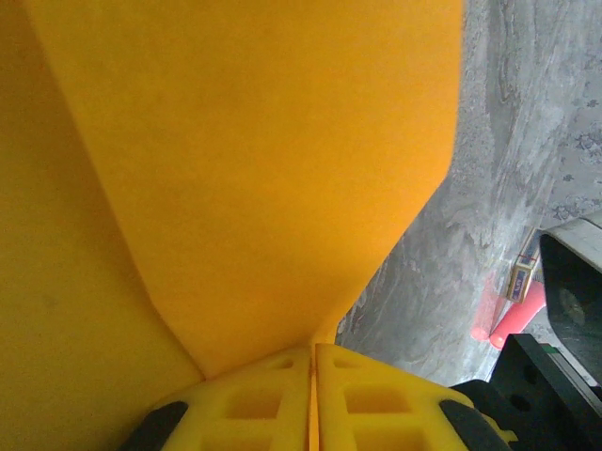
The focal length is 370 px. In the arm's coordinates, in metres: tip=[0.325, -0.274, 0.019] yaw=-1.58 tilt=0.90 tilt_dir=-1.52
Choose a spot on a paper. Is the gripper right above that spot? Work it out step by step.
Paper: at (263, 169)
Going straight down, the gripper lands at: (293, 354)
Error right in the image: about -0.008 m
Error up in the image: about 0.051 m
Image right, in the arm's axes = (cos(yaw), sin(yaw)) = (cos(-1.58), sin(-1.58)) = (-0.009, -1.000)
Image up, in the arm's axes = (-sin(yaw), cos(yaw)) = (1.000, -0.009)
Move = error right * image right + error up * image up = -0.008 * (-0.009, -1.000) + 0.051 * (1.000, -0.009) = (0.051, 0.008) m
New position = tip + move = (0.325, -0.274) + (0.051, 0.008) = (0.376, -0.266) m
Distance to move = sqrt(0.051^2 + 0.008^2) = 0.052 m
Lined up (within 0.02 m)? 0.052 >= 0.02, so no
